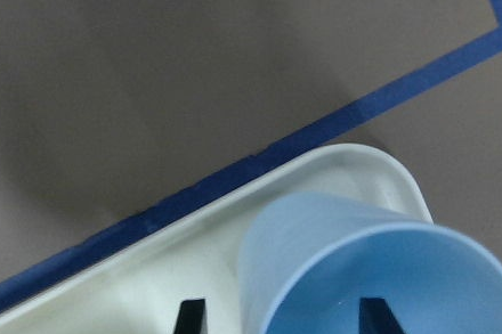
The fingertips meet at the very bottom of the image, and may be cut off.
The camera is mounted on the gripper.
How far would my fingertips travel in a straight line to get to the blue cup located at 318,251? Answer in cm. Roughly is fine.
Around 3 cm, I'd say.
